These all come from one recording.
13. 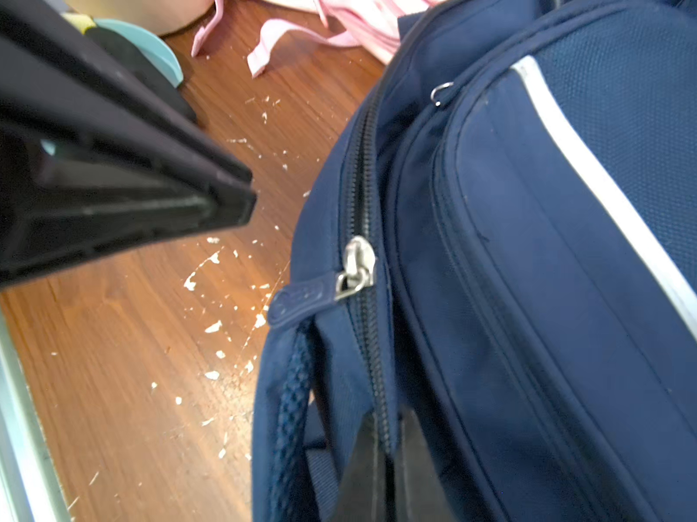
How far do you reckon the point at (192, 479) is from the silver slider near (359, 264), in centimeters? About 19cm.
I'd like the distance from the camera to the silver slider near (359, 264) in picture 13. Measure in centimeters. It's about 10cm away.
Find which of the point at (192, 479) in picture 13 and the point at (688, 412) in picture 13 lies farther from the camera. The farther one is the point at (192, 479) in picture 13.
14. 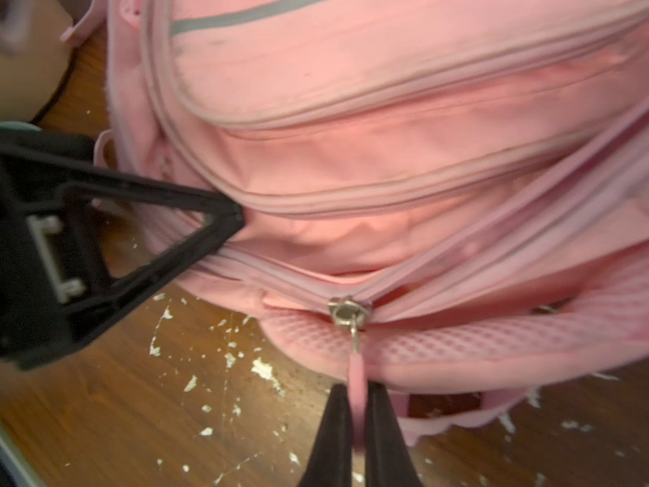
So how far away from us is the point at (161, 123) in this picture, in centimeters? Maybe 16cm.
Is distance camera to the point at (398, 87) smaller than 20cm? yes
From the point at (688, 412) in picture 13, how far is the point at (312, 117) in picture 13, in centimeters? approx 30cm
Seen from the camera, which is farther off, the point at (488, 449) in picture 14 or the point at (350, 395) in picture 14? The point at (488, 449) in picture 14 lies farther out.
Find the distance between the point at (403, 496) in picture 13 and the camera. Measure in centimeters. About 6cm from the camera.
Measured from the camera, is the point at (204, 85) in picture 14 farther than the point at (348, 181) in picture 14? yes
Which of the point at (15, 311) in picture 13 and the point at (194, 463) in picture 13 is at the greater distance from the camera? The point at (15, 311) in picture 13 is farther.
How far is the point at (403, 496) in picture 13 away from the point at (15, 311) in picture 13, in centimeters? That's roughly 33cm.
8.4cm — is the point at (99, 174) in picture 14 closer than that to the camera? no
